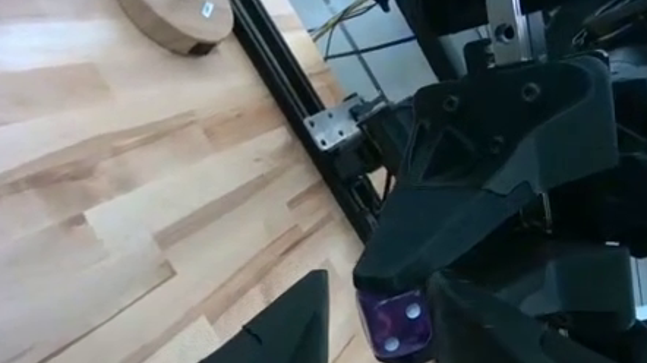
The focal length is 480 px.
Identify whichever of the spot at (x=561, y=338) and the spot at (x=501, y=66) lies farther from the camera.
A. the spot at (x=501, y=66) B. the spot at (x=561, y=338)
A

Depth of the spot at (x=548, y=306) from the viewer?
A. 5 inches B. 3 inches
A

If you measured straight from the spot at (x=163, y=201) to the spot at (x=561, y=338) with a ruler, what would you get?
A. 78 inches B. 37 inches C. 17 inches D. 165 inches
C

Would you say the spot at (x=270, y=321) sits under 1 inch away from the camera?
A. Yes B. No
B

how far behind the spot at (x=297, y=357), depth-wise, is the spot at (x=164, y=25)?
A. 33 inches B. 18 inches C. 58 inches
B

Distance of the spot at (x=163, y=201) from the lens?
A. 18 inches B. 32 inches
A

The spot at (x=501, y=66) from the spot at (x=548, y=306), distance?
A. 6 inches B. 3 inches
B

